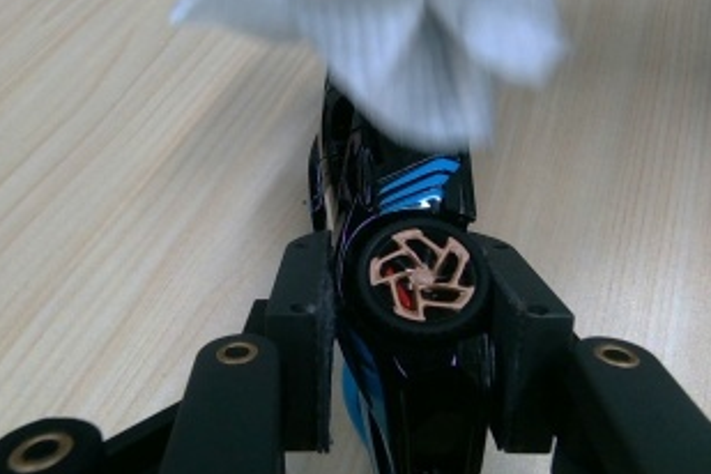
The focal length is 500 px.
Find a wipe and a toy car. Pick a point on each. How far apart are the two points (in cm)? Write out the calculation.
Wipe: pixel (424, 31), depth ≈ 8.0 cm
Toy car: pixel (390, 192), depth ≈ 9.4 cm
Difference across the image ≈ 2.5 cm
Depth difference = 9.4 − 8.0 = 1.4 cm
Total distance = √(difference across the image² + depth difference²) = √(2.5² + 1.4²) = 2.9 cm
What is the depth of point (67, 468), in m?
0.053
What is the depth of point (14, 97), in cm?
20.9
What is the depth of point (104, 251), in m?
0.166
